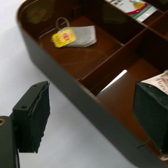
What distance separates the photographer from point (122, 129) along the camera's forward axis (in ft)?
0.397

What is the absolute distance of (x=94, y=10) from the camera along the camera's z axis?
0.778 ft

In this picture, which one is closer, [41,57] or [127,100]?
[41,57]

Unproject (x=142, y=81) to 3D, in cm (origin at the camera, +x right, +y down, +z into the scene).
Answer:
(7.6, -0.3, 20.0)

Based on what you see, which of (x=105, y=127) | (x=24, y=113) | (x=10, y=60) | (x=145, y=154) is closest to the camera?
(x=24, y=113)

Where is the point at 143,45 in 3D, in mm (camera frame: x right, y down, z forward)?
(82, -54, 212)

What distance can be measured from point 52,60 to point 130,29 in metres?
0.127

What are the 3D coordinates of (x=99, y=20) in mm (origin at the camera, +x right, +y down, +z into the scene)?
(25, -101, 243)

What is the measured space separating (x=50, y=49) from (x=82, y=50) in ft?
0.157

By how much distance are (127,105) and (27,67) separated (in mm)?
145

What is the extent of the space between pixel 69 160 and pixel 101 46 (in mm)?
163

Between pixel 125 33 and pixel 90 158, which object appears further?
pixel 125 33

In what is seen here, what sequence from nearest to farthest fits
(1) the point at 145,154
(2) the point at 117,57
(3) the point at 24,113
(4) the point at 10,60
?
(3) the point at 24,113
(1) the point at 145,154
(2) the point at 117,57
(4) the point at 10,60

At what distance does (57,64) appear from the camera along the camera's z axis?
142 mm

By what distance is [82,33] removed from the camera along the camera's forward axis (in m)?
0.234

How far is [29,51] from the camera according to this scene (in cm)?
19.0

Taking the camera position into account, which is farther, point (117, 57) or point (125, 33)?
point (125, 33)

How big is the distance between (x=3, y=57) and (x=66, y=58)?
0.094 metres

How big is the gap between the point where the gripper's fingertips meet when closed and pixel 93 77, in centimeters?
5.6

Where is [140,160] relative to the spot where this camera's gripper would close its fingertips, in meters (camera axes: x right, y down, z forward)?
(0.043, 0.061, 0.022)

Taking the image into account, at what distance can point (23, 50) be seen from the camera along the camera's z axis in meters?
0.224

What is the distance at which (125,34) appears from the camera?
223 mm

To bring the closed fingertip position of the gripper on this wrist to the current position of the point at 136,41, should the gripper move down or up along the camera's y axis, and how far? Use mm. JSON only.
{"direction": "up", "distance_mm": 61}

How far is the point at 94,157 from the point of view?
0.531 ft

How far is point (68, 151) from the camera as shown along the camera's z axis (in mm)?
163

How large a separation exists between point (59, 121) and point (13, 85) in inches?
3.12

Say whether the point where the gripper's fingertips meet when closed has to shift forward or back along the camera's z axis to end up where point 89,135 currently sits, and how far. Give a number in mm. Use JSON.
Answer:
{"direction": "forward", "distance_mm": 60}
